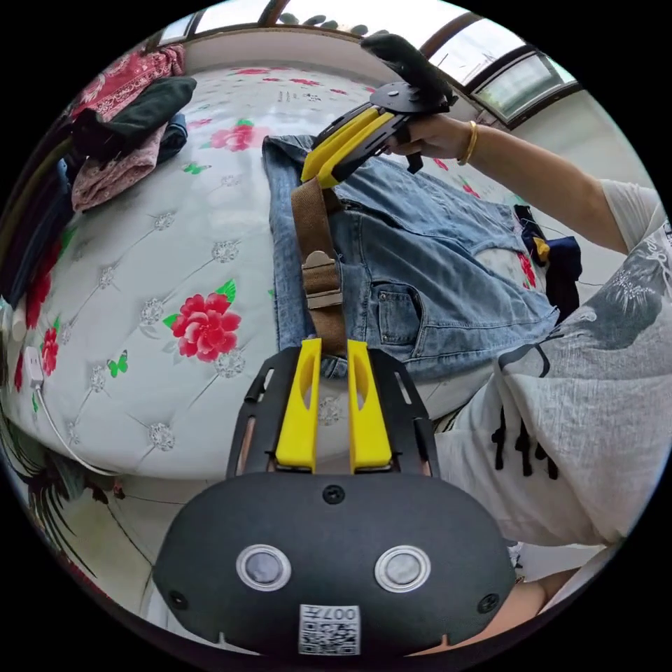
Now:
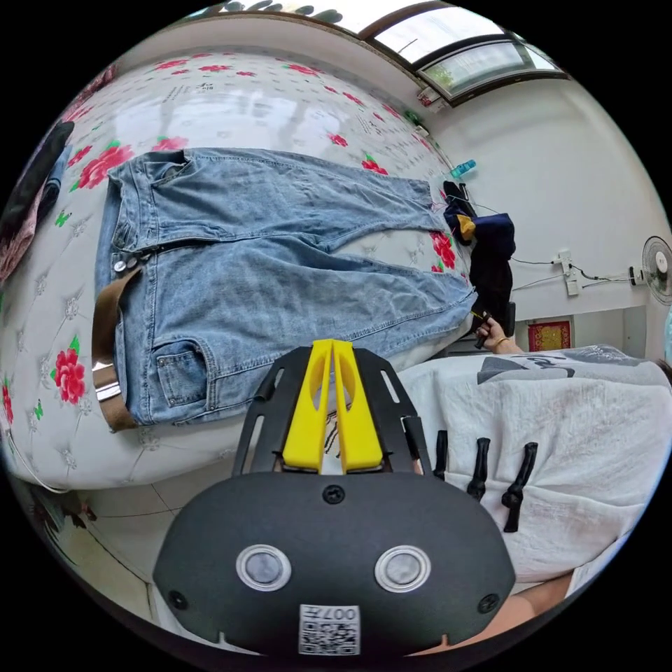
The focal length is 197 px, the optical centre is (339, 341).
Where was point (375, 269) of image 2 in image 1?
[497, 277]
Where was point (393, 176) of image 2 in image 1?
[484, 200]
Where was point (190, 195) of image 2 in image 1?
[367, 185]
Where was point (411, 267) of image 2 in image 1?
[513, 281]
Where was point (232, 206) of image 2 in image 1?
[401, 204]
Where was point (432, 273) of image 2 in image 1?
[525, 288]
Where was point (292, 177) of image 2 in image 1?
[429, 192]
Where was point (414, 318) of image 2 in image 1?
[520, 324]
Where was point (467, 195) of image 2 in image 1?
[534, 218]
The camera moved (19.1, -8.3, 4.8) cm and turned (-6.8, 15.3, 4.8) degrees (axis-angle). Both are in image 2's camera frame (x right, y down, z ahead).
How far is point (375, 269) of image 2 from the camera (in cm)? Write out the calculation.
In image 1: (497, 277)
Lens distortion: too large to triangulate
Depth ≈ 41.4 cm
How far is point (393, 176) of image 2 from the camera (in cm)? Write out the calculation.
In image 1: (484, 200)
Lens distortion: too large to triangulate
Depth ≈ 57.5 cm
